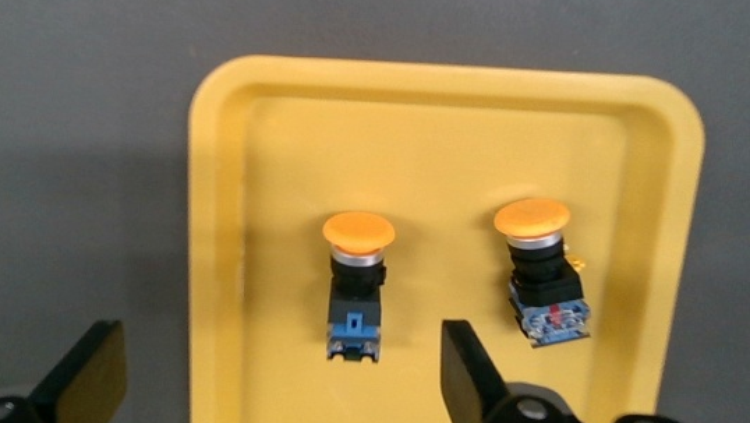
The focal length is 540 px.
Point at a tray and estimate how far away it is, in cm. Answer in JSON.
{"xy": [444, 147], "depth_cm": 31.0}
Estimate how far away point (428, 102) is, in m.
0.301
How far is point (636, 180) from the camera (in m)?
0.298
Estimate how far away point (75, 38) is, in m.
0.318
